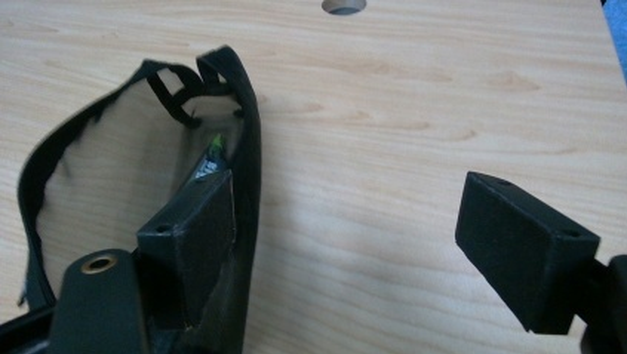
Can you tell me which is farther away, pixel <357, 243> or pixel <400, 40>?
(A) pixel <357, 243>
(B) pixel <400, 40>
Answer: (B)
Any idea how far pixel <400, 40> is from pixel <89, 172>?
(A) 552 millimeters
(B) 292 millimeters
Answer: (B)
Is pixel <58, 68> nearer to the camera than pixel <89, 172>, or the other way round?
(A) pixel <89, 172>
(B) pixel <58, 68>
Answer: (A)
